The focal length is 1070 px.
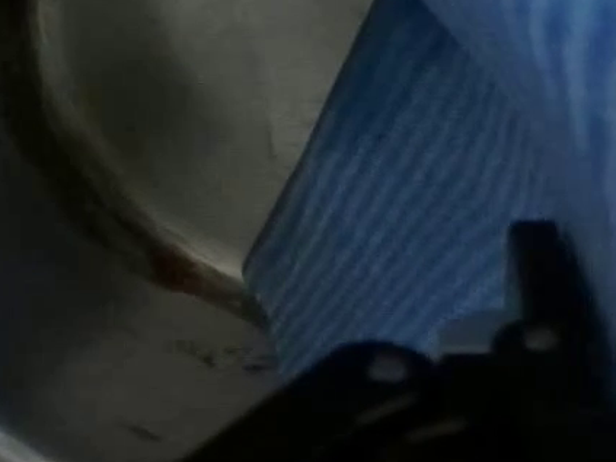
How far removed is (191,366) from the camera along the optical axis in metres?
0.258

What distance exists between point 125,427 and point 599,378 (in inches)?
5.26

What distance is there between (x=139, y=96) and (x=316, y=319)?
7.0 centimetres

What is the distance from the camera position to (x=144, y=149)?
0.883 ft

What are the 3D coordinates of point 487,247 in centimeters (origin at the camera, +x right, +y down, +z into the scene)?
(3.5, 0.3, 20.5)

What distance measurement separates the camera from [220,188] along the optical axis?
0.888ft

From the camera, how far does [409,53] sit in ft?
0.723

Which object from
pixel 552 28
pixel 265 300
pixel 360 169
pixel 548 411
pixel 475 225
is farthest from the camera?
pixel 265 300

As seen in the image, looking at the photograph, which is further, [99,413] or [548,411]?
[99,413]

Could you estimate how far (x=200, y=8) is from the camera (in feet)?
0.829

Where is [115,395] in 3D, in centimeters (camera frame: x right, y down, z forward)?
(-4.2, 3.6, 24.6)

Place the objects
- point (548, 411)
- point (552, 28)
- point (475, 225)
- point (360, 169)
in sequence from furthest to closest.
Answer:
point (360, 169), point (475, 225), point (552, 28), point (548, 411)

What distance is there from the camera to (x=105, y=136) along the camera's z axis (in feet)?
0.879

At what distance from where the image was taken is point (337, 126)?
240 millimetres

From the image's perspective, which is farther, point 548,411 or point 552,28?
point 552,28

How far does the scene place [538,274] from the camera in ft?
0.477

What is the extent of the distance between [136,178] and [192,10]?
0.046 m

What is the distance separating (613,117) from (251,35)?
140 millimetres

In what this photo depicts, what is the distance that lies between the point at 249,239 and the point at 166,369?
39 millimetres

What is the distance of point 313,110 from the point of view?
25.7 cm

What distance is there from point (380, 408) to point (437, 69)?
0.114 metres

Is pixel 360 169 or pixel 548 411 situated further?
pixel 360 169

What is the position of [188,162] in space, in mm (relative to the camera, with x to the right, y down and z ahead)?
(-29, -17, 270)
